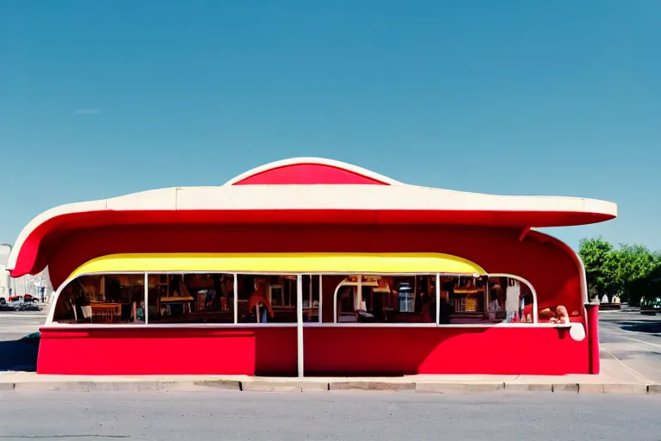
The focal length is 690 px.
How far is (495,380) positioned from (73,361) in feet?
27.8

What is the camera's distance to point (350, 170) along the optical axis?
15.3 metres

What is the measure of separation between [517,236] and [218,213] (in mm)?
6248

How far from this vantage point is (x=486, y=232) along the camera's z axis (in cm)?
1456

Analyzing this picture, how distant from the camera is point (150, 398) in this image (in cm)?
1189

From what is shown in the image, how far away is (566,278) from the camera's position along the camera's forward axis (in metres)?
14.6

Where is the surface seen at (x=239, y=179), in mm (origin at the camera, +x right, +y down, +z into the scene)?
(-2011, -905, 15281)

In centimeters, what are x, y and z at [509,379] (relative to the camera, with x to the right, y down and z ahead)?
(348, 308, 1339)

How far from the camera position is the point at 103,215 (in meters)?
13.9

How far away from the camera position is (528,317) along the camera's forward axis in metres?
14.6

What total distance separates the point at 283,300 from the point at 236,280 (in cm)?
152

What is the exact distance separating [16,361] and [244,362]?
6.91 m

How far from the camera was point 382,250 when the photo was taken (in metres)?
14.6

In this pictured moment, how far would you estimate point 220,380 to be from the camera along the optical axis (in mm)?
13031

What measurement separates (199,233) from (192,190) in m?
1.39

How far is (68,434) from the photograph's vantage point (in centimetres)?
891

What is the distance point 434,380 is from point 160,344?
5551 mm

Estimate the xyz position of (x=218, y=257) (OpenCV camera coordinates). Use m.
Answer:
(-2.32, 0.75, 14.24)
